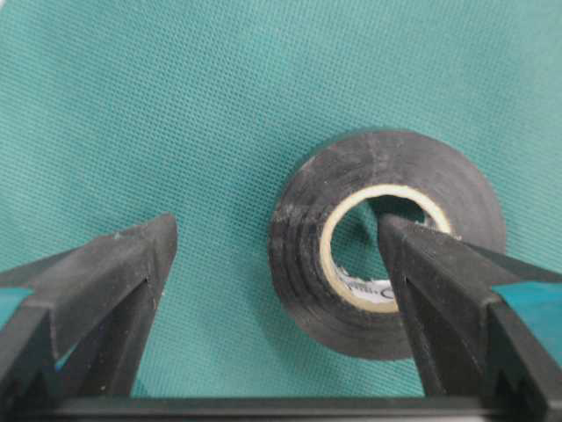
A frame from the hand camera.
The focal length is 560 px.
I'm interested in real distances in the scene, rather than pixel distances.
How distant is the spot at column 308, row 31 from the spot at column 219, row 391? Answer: 11.8 centimeters
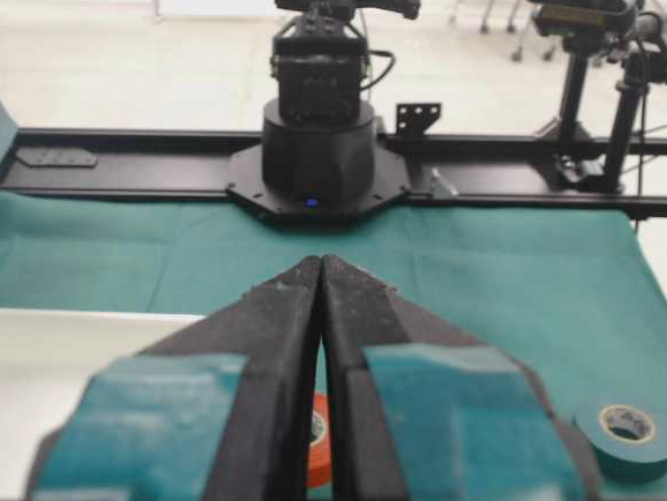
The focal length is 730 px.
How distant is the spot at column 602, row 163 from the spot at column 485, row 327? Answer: 84.9 centimeters
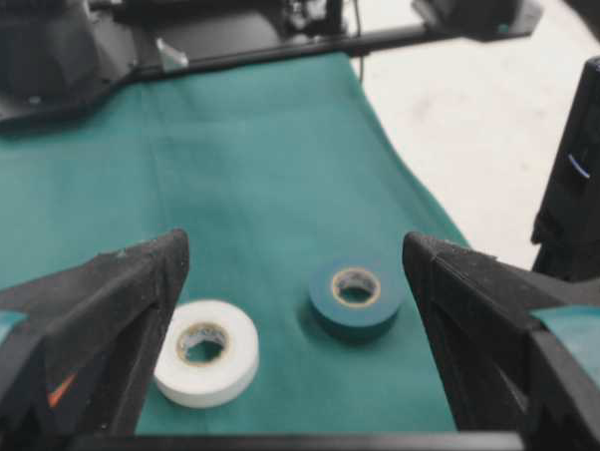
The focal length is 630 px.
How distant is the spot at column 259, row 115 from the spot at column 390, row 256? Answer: 22.7 centimeters
